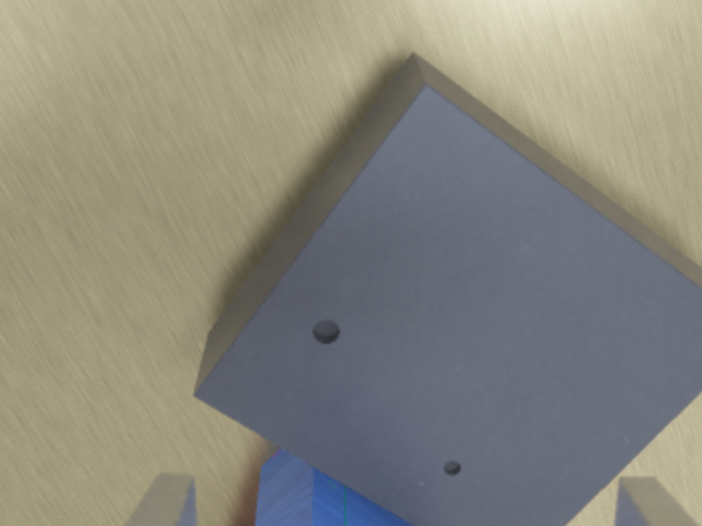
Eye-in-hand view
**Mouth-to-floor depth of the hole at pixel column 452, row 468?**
About 4 mm.

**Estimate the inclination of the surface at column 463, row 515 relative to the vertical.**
About 90°.

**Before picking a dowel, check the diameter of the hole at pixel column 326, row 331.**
About 9 mm.

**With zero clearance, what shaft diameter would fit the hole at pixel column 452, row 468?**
About 6 mm.

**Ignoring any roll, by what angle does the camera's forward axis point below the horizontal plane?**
About 68°.

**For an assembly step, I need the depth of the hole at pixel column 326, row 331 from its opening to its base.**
About 6 mm.

